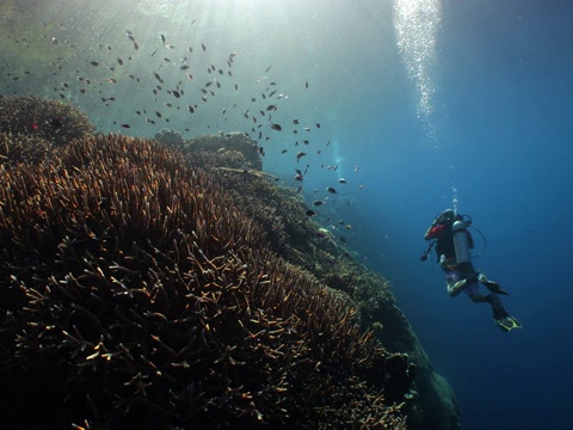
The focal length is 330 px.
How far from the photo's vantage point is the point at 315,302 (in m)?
4.53

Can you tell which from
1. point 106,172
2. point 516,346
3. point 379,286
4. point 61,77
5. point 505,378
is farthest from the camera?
point 516,346

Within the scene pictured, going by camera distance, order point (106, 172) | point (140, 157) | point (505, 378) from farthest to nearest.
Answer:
1. point (505, 378)
2. point (140, 157)
3. point (106, 172)

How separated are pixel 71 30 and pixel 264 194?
2104 centimetres

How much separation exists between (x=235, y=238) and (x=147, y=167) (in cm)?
171

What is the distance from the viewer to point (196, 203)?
422 cm

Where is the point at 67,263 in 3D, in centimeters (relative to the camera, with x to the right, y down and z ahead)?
(-198, 44, 298)

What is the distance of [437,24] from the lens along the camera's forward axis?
2603cm

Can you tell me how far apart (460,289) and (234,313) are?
9.67 meters

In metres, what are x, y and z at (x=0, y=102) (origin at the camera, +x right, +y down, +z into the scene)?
(-8.14, -3.21, 9.37)

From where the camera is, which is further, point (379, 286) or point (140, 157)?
point (379, 286)

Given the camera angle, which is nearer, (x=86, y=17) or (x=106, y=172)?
(x=106, y=172)

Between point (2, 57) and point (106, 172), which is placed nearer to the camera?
point (106, 172)

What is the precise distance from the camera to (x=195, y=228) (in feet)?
12.6

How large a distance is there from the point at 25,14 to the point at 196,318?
2511 centimetres

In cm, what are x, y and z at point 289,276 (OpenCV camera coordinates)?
(5, 94, 503)

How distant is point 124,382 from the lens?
240cm

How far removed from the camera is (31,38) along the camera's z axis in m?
21.5

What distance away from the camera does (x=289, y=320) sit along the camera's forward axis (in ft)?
11.7

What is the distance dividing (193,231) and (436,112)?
195 feet

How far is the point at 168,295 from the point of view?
2951mm

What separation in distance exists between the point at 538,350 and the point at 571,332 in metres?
13.1

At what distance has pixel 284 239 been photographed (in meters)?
8.66
